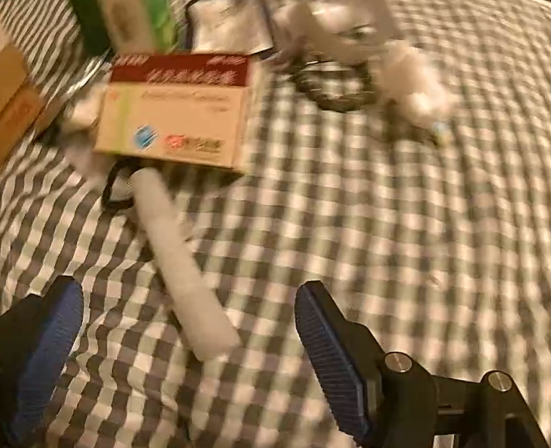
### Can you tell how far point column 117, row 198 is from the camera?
24.5 cm

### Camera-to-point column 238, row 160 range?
22.4 cm

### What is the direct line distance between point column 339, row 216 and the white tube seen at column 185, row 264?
9.7 cm

